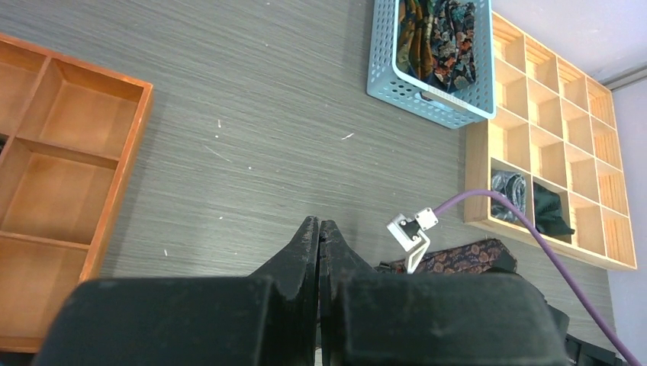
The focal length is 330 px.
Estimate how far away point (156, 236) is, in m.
0.356
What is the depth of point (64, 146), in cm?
29.7
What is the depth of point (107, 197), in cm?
30.3
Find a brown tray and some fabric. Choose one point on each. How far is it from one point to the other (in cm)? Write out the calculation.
Brown tray: pixel (75, 107), depth ≈ 34.6 cm
Fabric: pixel (551, 225), depth ≈ 56.9 cm
Offset across the image ≈ 67.9 cm
Depth offset = 56.9 − 34.6 = 22.3 cm
Distance = √(offset across the image² + depth offset²) = √(67.9² + 22.3²) = 71.5 cm
